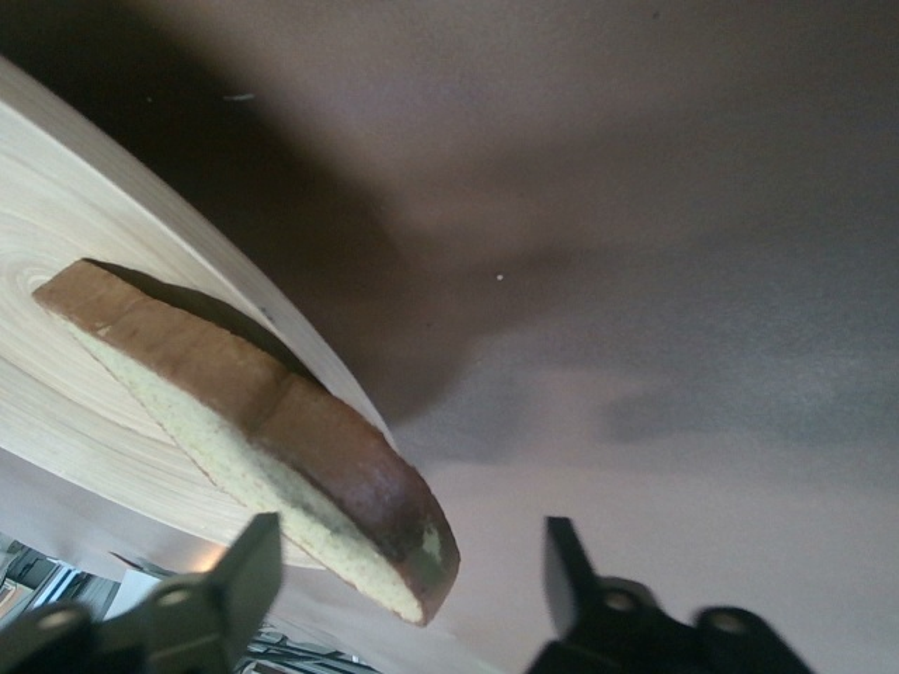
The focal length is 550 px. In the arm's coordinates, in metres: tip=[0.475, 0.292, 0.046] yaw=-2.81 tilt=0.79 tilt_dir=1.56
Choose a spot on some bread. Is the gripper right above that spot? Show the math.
Bread: pixel (260, 427)
Spot straight below the gripper: (417, 536)
Error right in the image ~ -0.033 m
Error up in the image ~ 0.056 m
Image right, in the arm's axes = (cos(yaw), sin(yaw)) = (cos(-2.81), sin(-2.81)) = (-0.946, -0.326)
Image up, in the arm's axes = (-sin(yaw), cos(yaw)) = (0.326, -0.946)
Move = error right * image right + error up * image up = -0.033 * (-0.946, -0.326) + 0.056 * (0.326, -0.946) = (0.049, -0.042) m
Target = tip + move = (0.475, 0.292) + (0.049, -0.042) = (0.524, 0.250) m
Length of the move = sqrt(0.049**2 + (-0.042)**2) = 0.065 m
Lined up (within 0.02 m)? 0.065 >= 0.02, so no
